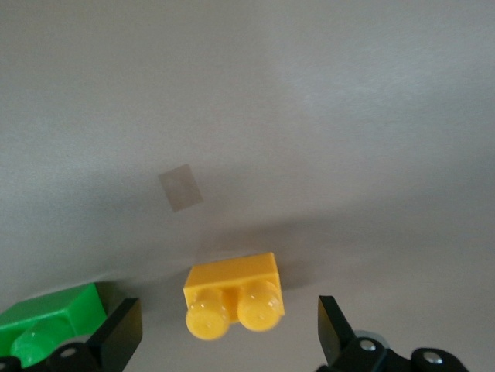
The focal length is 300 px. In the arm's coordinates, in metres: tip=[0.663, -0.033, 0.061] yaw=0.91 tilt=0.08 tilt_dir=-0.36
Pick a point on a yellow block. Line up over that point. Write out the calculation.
Yellow block: at (234, 294)
Spot straight below the gripper: (233, 270)
Error right in the picture: about 0.001 m
Error up in the picture: about -0.012 m
Picture right, in the arm's axes = (cos(yaw), sin(yaw)) = (cos(0.91), sin(0.91)) = (0.614, 0.790)
Picture up, in the arm's axes = (-sin(yaw), cos(yaw)) = (-0.790, 0.614)
Move = error right * picture right + error up * picture up = 0.001 * (0.614, 0.790) + (-0.012) * (-0.790, 0.614) = (0.010, -0.007) m
New position = tip + move = (0.663, -0.033) + (0.010, -0.007) = (0.673, -0.040) m
Distance to move = sqrt(0.010^2 + (-0.007)^2) = 0.012 m
Lined up already (within 0.02 m)? 0.012 < 0.02, so yes
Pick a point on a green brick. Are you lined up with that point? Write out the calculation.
Green brick: at (49, 321)
Spot straight below the gripper: (233, 270)
Error right in the picture: about -0.120 m
Error up in the picture: about -0.025 m
Picture right, in the arm's axes = (cos(yaw), sin(yaw)) = (cos(0.91), sin(0.91)) = (0.614, 0.790)
Picture up, in the arm's axes = (-sin(yaw), cos(yaw)) = (-0.790, 0.614)
Move = error right * picture right + error up * picture up = -0.120 * (0.614, 0.790) + (-0.025) * (-0.790, 0.614) = (-0.054, -0.110) m
New position = tip + move = (0.663, -0.033) + (-0.054, -0.110) = (0.609, -0.143) m
Distance to move = sqrt((-0.054)^2 + (-0.110)^2) = 0.123 m
Lined up (within 0.02 m)? 0.123 >= 0.02, so no
